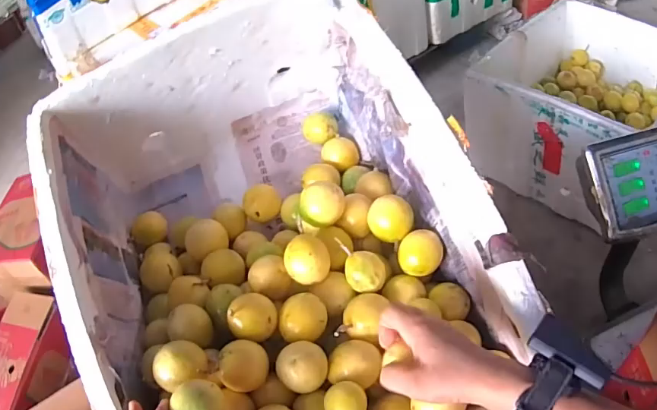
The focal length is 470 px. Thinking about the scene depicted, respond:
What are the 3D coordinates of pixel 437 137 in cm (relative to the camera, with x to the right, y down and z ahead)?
(11.3, -7.4, 48.6)

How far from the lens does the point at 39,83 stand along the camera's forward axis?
8.289ft

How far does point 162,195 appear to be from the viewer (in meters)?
0.732

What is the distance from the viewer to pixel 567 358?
296 millimetres

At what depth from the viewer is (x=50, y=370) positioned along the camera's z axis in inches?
32.43

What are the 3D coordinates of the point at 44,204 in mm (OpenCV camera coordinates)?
(-328, -14, 470)

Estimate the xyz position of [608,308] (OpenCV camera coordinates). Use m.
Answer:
(0.575, 0.198, 0.822)

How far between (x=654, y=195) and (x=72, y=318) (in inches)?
31.77

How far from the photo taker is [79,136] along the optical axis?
587mm

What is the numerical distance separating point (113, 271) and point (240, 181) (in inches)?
10.30

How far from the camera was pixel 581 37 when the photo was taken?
120.6 cm

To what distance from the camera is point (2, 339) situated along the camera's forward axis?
2.592ft

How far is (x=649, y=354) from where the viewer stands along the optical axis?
1.516 feet

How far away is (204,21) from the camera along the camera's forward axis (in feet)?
1.765
